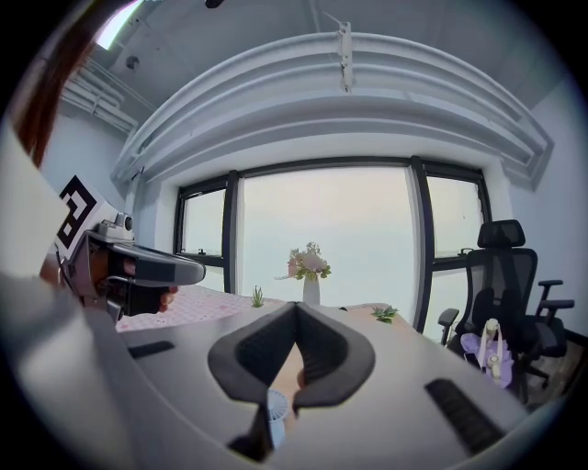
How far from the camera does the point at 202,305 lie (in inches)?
23.78

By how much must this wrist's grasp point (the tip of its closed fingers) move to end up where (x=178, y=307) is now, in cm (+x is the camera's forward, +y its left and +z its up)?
(41.1, 58.5, -30.9)

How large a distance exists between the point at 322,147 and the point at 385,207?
2.268 ft

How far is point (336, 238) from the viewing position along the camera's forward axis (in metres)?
1.097

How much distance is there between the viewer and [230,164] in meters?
1.138

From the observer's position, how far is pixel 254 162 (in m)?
1.149

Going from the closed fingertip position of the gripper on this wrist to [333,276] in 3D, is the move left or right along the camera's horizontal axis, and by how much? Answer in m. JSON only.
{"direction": "right", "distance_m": 0.294}

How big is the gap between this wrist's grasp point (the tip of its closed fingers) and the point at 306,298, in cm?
50.1

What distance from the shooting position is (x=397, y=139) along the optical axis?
2.398 ft

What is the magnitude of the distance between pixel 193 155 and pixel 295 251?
145.2 cm

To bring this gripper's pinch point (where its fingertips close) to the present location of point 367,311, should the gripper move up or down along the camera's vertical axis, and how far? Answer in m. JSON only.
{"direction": "down", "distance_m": 0.314}

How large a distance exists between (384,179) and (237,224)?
1.408 meters

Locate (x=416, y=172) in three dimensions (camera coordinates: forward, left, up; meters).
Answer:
(0.878, -0.984, 0.525)

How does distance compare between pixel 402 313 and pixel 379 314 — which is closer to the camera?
pixel 379 314

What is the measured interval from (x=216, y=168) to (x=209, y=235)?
705mm

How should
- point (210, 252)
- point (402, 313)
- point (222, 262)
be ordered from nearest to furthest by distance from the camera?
point (402, 313) < point (222, 262) < point (210, 252)

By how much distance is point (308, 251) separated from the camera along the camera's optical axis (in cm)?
59.1

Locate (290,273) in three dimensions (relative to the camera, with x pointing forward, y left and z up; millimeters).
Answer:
(529, 27, -147)

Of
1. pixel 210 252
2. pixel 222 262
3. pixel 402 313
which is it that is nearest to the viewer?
pixel 402 313

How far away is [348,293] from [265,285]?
0.725 metres

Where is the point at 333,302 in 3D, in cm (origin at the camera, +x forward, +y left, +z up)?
(106.4, -29.3, -55.5)

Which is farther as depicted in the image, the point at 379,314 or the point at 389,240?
the point at 389,240

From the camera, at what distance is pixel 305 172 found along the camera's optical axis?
119.5 cm

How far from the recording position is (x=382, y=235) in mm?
1013

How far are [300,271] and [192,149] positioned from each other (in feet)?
5.409

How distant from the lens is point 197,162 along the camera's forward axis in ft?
3.505
